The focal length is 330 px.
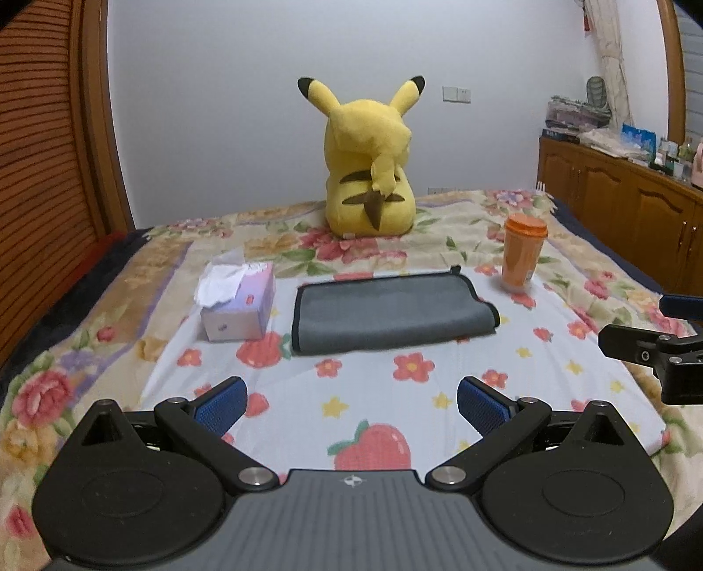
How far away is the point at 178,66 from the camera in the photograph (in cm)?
122.4

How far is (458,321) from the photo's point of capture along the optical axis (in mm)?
452

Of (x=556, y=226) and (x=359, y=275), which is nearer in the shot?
(x=359, y=275)

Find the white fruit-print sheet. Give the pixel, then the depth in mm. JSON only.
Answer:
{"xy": [382, 395], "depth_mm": 372}

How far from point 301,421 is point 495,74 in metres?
2.020

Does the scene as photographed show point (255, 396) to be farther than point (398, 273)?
No

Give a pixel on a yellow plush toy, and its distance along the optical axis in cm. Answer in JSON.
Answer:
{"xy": [369, 171], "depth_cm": 75.1}

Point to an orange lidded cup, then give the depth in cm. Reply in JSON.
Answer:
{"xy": [523, 257], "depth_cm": 51.1}

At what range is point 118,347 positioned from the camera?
1.494 feet

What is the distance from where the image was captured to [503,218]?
0.941 meters

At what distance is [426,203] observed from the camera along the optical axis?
1020mm

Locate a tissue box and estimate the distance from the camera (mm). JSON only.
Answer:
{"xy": [240, 303], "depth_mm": 448}

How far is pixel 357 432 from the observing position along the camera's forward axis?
1.083 feet

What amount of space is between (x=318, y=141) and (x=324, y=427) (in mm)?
1619

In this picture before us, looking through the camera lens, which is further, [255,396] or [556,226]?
[556,226]

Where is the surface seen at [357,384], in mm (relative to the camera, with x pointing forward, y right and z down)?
(391, 4, 98)

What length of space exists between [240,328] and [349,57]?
1.608 metres

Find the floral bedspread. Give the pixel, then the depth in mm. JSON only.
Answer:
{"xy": [145, 281], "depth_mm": 632}

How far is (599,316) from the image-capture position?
50.0 cm

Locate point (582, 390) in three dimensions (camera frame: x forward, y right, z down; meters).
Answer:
(0.344, 0.301, 0.115)

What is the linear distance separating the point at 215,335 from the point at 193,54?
5.591 ft

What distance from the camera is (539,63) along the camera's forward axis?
1.358m

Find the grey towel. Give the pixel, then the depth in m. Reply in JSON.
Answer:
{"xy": [387, 314], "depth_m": 0.493}
